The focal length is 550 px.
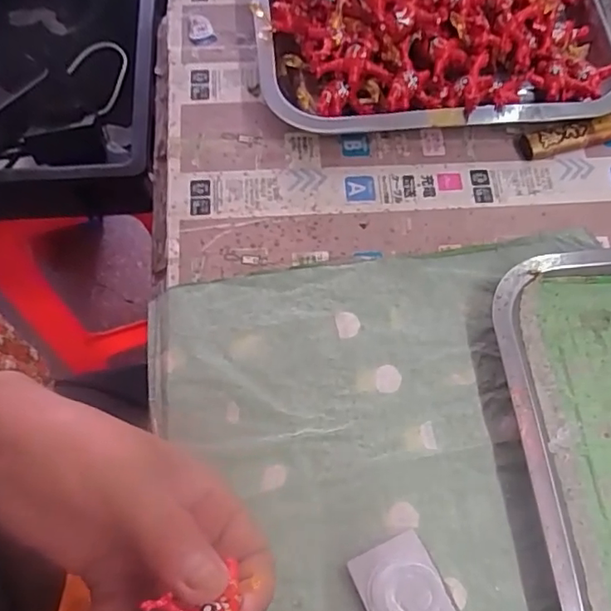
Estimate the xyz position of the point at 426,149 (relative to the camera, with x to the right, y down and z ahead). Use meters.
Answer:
(0.088, -0.108, 0.398)

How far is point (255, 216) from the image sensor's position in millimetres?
380

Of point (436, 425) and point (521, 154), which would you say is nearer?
point (436, 425)

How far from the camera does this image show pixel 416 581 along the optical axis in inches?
9.06

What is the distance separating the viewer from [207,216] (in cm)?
38.0

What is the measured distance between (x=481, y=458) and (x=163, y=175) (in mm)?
290

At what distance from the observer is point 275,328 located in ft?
1.12

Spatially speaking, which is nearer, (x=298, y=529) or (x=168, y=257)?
(x=298, y=529)

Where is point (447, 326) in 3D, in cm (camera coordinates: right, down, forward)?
(9.0, 1.4, 33.5)

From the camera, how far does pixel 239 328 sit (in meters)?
0.34

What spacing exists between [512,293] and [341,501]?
15.9 centimetres

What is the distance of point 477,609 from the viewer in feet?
0.85

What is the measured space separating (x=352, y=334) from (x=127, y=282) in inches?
39.35

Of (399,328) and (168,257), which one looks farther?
(168,257)

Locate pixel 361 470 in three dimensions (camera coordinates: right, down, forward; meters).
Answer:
(0.032, 0.094, 0.298)

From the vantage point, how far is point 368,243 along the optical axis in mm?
365

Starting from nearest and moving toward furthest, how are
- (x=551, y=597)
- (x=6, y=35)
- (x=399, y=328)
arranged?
(x=551, y=597)
(x=399, y=328)
(x=6, y=35)

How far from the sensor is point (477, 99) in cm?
37.8

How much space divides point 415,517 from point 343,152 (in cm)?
25.3

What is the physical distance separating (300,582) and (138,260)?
108.0 cm

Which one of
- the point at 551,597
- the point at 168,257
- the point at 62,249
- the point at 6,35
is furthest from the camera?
the point at 62,249

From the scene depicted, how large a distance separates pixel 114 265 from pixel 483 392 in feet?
3.58

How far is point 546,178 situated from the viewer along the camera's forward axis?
0.38 metres
